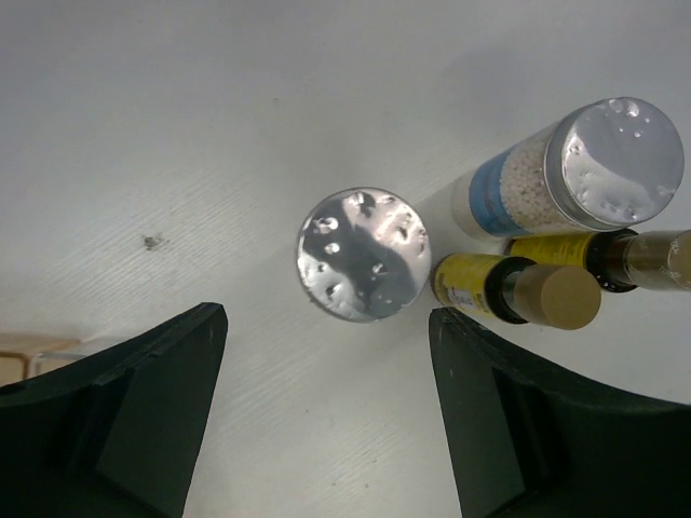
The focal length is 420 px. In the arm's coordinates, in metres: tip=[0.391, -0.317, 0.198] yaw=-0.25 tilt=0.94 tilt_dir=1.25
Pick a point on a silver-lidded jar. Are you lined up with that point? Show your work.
Silver-lidded jar: pixel (600, 172)
Going straight down, the gripper lands at: (322, 310)
Error right in the image ≈ 0.118 m
Error up in the image ≈ 0.059 m
Image right, in the arm's axes = (cos(yaw), sin(yaw)) = (cos(-0.25), sin(-0.25)) = (0.969, -0.247)
Image up, in the arm's axes = (-sin(yaw), cos(yaw)) = (0.247, 0.969)
Move = error right * image right + error up * image up = 0.118 * (0.969, -0.247) + 0.059 * (0.247, 0.969) = (0.129, 0.028) m
Goal = tip + move = (0.391, -0.317) + (0.129, 0.028) = (0.520, -0.289) m
Length of the move = sqrt(0.129^2 + 0.028^2) = 0.132 m
Lined up (within 0.02 m)? 0.132 >= 0.02, so no
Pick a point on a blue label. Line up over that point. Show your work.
Blue label: pixel (488, 209)
Going straight down, the gripper lands at: (322, 310)
Error right in the image ≈ 0.105 m
Error up in the image ≈ 0.057 m
Image right, in the arm's axes = (cos(yaw), sin(yaw)) = (cos(-0.25), sin(-0.25)) = (0.969, -0.247)
Image up, in the arm's axes = (-sin(yaw), cos(yaw)) = (0.247, 0.969)
Move = error right * image right + error up * image up = 0.105 * (0.969, -0.247) + 0.057 * (0.247, 0.969) = (0.116, 0.029) m
Goal = tip + move = (0.391, -0.317) + (0.116, 0.029) = (0.507, -0.288) m
Length of the move = sqrt(0.116^2 + 0.029^2) = 0.120 m
Lined up before moving (within 0.02 m)? 0.120 >= 0.02, so no
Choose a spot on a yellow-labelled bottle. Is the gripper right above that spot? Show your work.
Yellow-labelled bottle: pixel (514, 290)
Going straight down, the gripper lands at: (322, 310)
Error right in the image ≈ 0.092 m
Error up in the image ≈ 0.008 m
Image right, in the arm's axes = (cos(yaw), sin(yaw)) = (cos(-0.25), sin(-0.25)) = (0.969, -0.247)
Image up, in the arm's axes = (-sin(yaw), cos(yaw)) = (0.247, 0.969)
Move = error right * image right + error up * image up = 0.092 * (0.969, -0.247) + 0.008 * (0.247, 0.969) = (0.091, -0.015) m
Goal = tip + move = (0.391, -0.317) + (0.091, -0.015) = (0.482, -0.332) m
Length of the move = sqrt(0.091^2 + (-0.015)^2) = 0.092 m
Lined up (within 0.02 m)? 0.092 >= 0.02, so no
